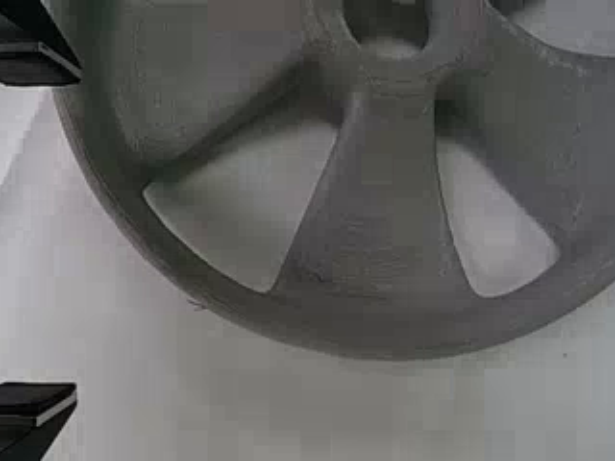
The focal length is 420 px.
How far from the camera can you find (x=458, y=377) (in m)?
0.214

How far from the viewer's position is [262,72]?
186mm

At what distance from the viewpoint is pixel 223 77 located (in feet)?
0.621

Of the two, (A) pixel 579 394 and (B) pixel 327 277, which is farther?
(A) pixel 579 394

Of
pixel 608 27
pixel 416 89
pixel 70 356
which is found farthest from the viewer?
pixel 608 27

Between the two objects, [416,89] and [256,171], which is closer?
[416,89]

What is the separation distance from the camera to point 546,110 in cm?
20.0

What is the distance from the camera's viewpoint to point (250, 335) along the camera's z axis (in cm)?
20.7

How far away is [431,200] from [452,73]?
5.5cm

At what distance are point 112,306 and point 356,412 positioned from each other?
134 millimetres

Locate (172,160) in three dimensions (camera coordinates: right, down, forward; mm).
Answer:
(-66, -34, 197)

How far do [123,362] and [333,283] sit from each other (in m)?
0.113

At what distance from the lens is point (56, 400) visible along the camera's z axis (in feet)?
0.387

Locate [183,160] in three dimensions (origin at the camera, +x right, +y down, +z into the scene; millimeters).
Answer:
(-62, -35, 202)

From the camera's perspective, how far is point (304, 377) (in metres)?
0.208

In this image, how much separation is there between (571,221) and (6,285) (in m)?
0.281

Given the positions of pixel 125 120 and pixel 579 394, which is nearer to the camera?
pixel 125 120

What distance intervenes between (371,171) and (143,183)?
0.353ft

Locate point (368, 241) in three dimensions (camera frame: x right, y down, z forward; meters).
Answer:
(0.027, 0.005, 0.192)

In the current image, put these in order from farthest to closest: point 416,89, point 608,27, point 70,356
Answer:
point 608,27 → point 70,356 → point 416,89

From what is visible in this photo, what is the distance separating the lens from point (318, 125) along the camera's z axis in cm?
21.4

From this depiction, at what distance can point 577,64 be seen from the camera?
200 millimetres

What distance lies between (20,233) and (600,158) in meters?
0.284
